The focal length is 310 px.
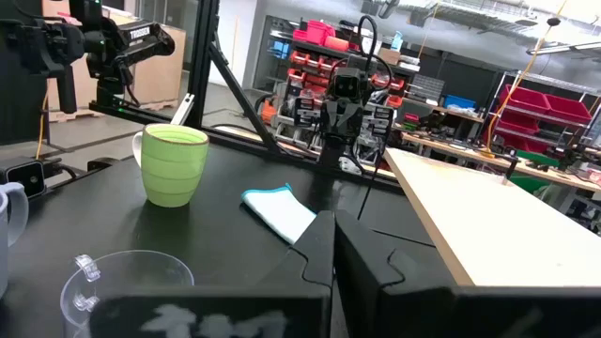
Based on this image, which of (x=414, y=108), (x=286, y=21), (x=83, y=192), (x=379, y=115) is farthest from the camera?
(x=286, y=21)

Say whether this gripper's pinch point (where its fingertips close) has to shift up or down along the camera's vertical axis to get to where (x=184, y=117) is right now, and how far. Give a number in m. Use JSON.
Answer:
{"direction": "up", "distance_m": 0.121}

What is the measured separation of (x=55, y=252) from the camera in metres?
0.317

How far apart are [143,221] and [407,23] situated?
11.832ft

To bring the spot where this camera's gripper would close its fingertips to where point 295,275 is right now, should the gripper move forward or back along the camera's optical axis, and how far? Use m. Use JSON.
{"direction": "back", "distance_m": 0.049}

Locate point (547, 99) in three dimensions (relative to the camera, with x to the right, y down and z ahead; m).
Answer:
(2.116, -0.587, 2.606)

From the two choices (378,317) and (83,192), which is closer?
(378,317)

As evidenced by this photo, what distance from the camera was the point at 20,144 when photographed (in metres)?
1.996

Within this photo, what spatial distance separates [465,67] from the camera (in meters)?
2.972

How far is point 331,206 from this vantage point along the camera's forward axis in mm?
579

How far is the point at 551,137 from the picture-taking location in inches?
102.92

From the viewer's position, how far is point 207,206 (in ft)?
1.572

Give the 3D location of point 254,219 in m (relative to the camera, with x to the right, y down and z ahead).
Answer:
(-0.078, 0.081, 0.474)

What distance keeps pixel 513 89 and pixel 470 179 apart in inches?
104.04

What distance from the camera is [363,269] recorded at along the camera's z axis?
65 mm

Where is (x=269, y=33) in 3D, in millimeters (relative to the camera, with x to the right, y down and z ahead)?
(-482, -1837, 4135)

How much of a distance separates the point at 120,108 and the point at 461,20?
3324 mm

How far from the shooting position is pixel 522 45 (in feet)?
9.835

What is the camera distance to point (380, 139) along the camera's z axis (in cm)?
60.4

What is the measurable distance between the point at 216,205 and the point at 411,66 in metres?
1.589

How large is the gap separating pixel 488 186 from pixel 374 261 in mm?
410

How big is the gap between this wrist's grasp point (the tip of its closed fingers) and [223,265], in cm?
28.8

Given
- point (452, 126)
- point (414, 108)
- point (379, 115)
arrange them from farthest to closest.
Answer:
point (452, 126)
point (414, 108)
point (379, 115)

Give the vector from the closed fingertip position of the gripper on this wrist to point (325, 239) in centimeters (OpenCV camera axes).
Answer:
(-0.5, 0.0, -3.1)

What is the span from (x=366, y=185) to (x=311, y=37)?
1.435 metres

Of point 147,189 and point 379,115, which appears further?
point 379,115

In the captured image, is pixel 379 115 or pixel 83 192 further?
pixel 379 115
